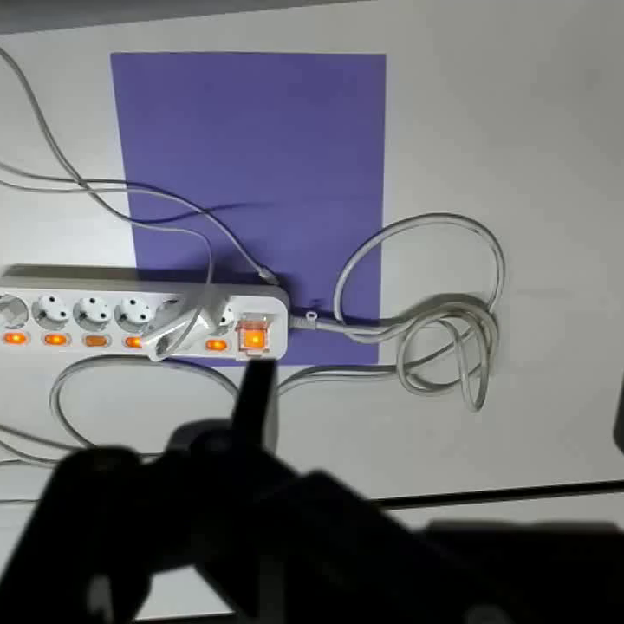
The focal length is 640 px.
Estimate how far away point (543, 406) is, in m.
0.750
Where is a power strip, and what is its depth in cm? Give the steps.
Location: (100, 313)
Edge pixels: (132, 353), (136, 279)
Size in pixels = √((136 − 132)² + (353 − 279)²) = 74 px
Actual size ≈ 7.9 cm
Distance from the camera = focal length × actual size ÷ size in pixels = 640 × 7.9 ÷ 74 = 68.3 cm
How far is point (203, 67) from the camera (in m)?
0.596
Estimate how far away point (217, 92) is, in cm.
60.4
